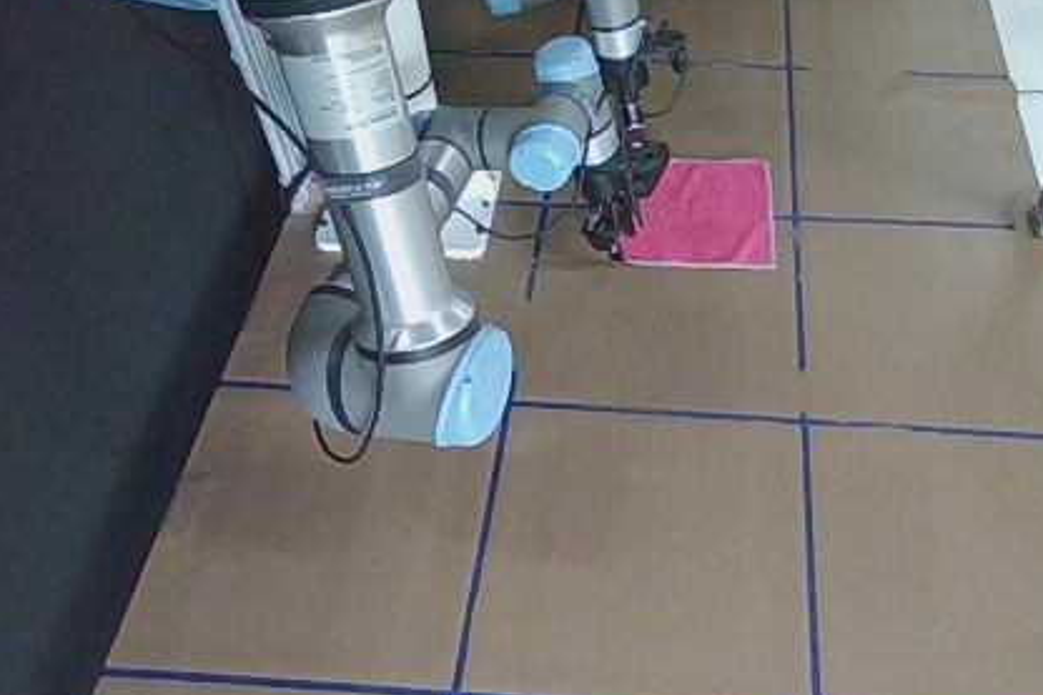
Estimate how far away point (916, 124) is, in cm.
159.8
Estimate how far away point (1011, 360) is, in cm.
129.7
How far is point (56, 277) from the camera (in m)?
1.021
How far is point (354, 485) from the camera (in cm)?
117.8
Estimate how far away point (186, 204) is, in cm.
132.0
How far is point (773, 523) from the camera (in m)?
1.147
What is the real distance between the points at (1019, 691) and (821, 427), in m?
0.400
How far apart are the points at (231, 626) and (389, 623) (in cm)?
18.2
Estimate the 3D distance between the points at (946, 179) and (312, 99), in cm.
113.1
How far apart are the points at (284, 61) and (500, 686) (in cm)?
66.6
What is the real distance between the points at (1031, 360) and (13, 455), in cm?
127.3
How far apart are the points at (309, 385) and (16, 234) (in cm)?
36.7
